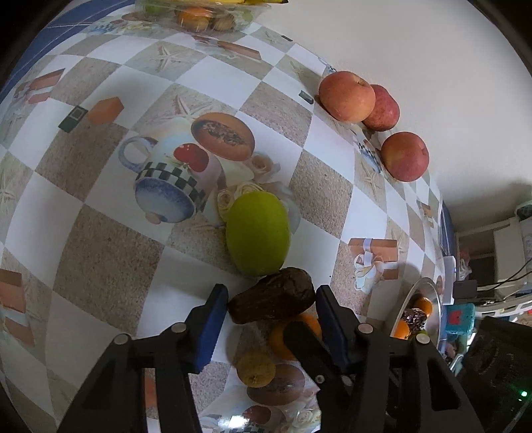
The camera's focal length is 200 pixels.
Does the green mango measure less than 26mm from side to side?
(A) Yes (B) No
(B)

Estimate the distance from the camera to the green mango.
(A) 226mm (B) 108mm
(B)

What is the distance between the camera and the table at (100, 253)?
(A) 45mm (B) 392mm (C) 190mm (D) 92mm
(D)

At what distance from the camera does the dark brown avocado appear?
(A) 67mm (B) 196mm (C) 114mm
(C)

